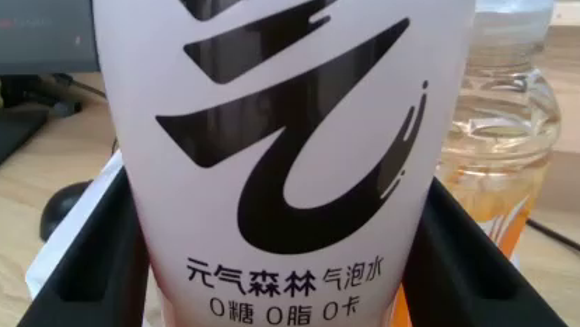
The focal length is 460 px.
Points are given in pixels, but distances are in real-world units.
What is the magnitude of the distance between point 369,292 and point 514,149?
0.443ft

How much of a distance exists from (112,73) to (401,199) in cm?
5.2

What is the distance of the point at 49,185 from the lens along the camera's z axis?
19.86 inches

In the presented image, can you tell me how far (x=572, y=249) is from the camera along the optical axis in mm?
413

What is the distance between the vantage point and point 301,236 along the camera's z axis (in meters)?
0.076

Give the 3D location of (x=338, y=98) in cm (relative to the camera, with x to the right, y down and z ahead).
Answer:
(0.6, -0.9, 6.5)

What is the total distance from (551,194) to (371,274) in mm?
465

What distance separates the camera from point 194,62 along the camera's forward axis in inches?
2.42

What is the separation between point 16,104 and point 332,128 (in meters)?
0.785

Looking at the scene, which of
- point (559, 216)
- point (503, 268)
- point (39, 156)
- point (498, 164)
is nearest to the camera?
point (503, 268)

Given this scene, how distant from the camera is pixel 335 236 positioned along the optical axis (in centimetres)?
7.7

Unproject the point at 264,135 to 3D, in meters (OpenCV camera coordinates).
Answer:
(-0.004, -0.004, 0.066)

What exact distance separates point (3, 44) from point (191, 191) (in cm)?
57.3

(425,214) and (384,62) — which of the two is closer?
(384,62)

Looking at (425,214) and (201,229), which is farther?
(425,214)

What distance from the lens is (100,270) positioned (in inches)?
3.30

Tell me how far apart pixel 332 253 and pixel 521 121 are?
14.7cm

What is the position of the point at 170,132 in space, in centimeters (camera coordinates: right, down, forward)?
(-1.8, -0.5, 6.8)

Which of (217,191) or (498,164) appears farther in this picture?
(498,164)

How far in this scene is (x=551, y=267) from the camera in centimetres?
39.0

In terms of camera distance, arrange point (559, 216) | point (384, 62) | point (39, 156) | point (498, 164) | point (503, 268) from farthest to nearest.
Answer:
point (39, 156) → point (559, 216) → point (498, 164) → point (503, 268) → point (384, 62)

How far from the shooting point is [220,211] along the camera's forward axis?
7.4cm

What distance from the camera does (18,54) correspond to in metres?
0.522
